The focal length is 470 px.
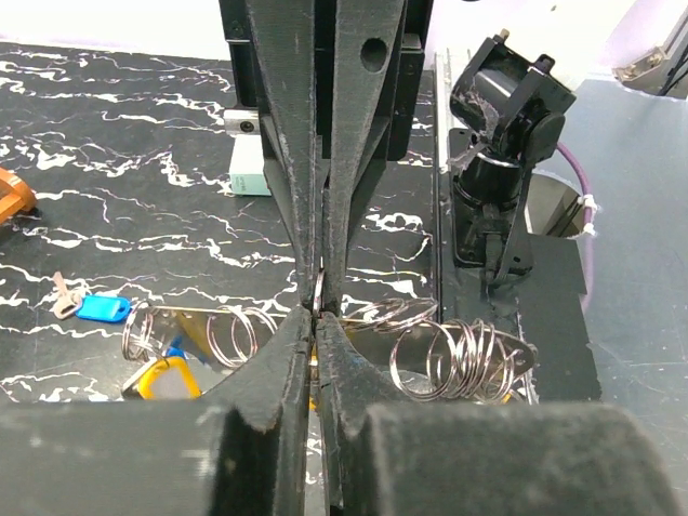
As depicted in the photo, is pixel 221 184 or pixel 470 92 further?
pixel 221 184

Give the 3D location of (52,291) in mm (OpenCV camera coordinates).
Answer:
(-252, 29, 389)

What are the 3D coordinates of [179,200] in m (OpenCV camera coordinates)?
(-0.167, -0.058, 0.466)

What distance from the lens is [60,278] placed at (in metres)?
0.397

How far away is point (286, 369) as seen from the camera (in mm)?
92

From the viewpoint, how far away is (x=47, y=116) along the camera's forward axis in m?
0.546

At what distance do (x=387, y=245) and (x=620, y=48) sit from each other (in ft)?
1.554

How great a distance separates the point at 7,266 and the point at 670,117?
76.0cm

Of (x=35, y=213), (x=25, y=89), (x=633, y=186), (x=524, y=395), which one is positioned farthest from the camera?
(x=25, y=89)

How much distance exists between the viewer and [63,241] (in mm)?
425

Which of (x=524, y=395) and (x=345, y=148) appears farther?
(x=524, y=395)

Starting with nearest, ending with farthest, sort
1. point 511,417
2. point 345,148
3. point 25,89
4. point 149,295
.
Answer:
point 511,417 → point 345,148 → point 149,295 → point 25,89

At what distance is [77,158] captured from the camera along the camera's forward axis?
19.64 inches

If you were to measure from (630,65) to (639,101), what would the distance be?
6.9 cm

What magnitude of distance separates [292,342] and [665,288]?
43.8cm

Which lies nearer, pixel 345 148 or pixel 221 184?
pixel 345 148

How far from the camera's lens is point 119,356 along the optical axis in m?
0.355

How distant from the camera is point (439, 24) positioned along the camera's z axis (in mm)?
648

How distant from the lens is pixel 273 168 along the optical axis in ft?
0.618

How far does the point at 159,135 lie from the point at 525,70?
0.388 meters

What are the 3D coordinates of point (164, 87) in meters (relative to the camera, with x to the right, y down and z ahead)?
(-0.232, -0.221, 0.594)

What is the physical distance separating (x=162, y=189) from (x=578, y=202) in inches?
16.86

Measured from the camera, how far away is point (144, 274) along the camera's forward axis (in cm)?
40.6
